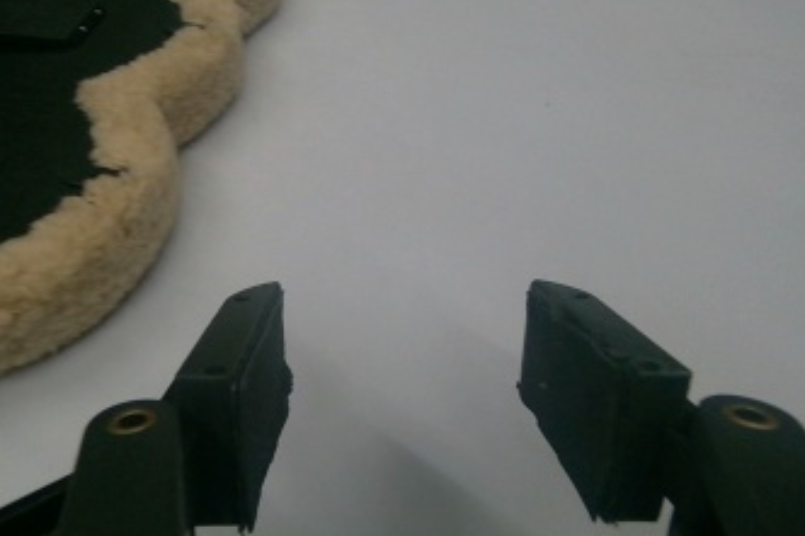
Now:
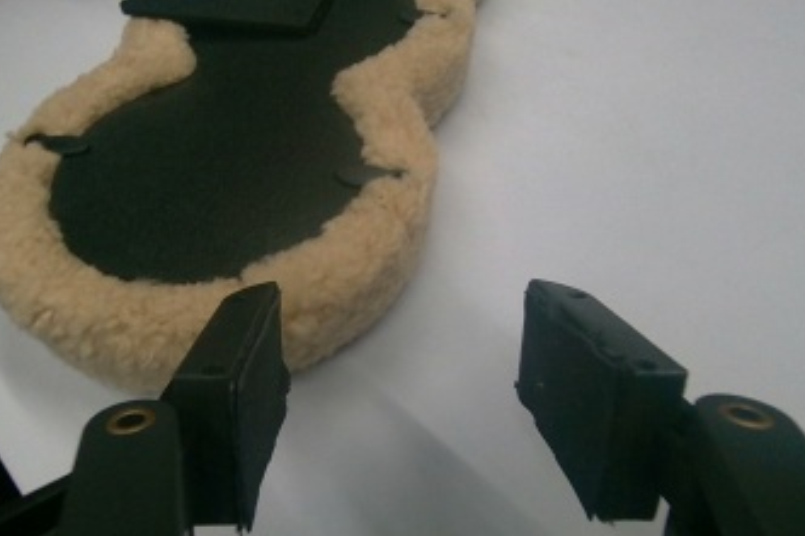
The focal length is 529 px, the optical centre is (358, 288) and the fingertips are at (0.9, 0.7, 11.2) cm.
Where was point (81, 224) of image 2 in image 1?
out of view
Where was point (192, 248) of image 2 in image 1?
out of view
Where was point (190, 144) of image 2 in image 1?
out of view
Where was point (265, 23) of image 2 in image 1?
[19, 35]
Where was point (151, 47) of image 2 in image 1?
out of view
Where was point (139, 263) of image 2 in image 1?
out of view
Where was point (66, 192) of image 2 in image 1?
out of view
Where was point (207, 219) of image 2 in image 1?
out of view
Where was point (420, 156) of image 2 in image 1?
[144, 155]
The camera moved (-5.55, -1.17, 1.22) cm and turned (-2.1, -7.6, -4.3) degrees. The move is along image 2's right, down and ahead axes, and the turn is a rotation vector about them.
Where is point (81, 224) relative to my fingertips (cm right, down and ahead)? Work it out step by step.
In image 1: out of view, so can't triangulate
Estimated depth ~ 13.8 cm
Right of the camera = (x - centre x) * depth / focal length = (81 - 358) * 13.8 / 529 = -7.2 cm
Down from the camera = (y - centre y) * depth / focal length = (224 - 288) * 13.8 / 529 = -1.7 cm
From the fingertips = (right, down, depth) - fingertips = (-7.2, -1.7, 13.8) - (0.9, 0.7, 11.2) = (-8.1, -2.4, 2.6) cm
Between the fingers? no
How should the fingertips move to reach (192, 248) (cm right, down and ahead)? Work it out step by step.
In image 1: out of view, so can't triangulate
Estimated depth ~ 13.2 cm
Right of the camera = (x - centre x) * depth / focal length = (192 - 358) * 13.2 / 529 = -4.1 cm
Down from the camera = (y - centre y) * depth / focal length = (248 - 288) * 13.2 / 529 = -1.0 cm
From the fingertips = (right, down, depth) - fingertips = (-4.1, -1.0, 13.2) - (0.9, 0.7, 11.2) = (-5.0, -1.7, 2.0) cm
Between the fingers? no
